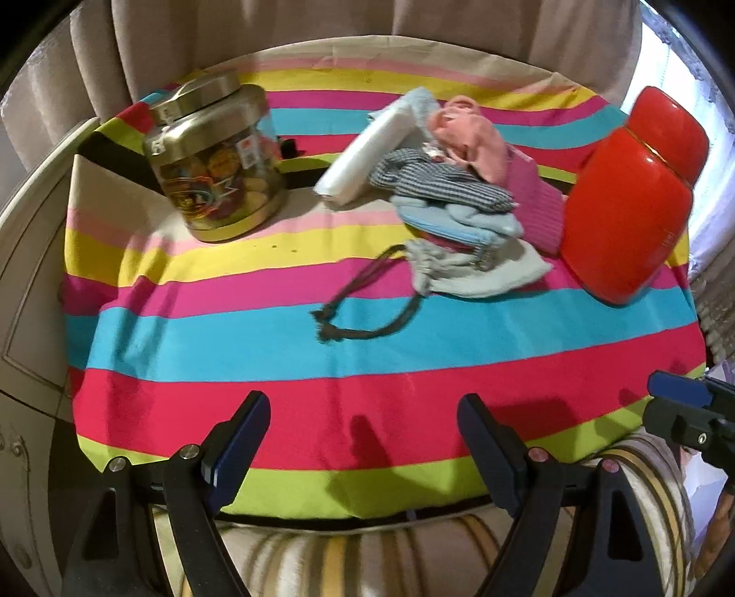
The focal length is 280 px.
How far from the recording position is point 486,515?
0.13 meters

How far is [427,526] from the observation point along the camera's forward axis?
5.31 inches

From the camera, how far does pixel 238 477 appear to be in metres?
0.08

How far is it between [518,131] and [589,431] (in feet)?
1.71

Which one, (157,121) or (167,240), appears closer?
(157,121)

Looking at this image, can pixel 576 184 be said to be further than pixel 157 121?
Yes

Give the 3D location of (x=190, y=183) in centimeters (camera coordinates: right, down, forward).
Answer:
(-16.0, -12.2, 20.6)

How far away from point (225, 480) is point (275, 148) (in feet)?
0.99

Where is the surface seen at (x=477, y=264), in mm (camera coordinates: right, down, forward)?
(100, -44, 230)

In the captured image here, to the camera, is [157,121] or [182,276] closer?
[157,121]

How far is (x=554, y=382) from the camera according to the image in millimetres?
190

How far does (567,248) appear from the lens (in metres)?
0.23

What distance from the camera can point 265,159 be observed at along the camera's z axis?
23.6 cm

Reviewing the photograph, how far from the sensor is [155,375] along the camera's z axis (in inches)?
7.84

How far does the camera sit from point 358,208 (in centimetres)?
29.0

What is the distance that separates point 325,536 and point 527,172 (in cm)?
35.8

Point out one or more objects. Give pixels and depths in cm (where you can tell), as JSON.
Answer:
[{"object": "gold-lidded jar", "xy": [216, 161], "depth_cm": 19.9}, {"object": "red canister", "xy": [630, 202]}, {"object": "table", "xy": [322, 413], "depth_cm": 19.1}]

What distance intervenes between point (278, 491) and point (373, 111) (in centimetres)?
54.6
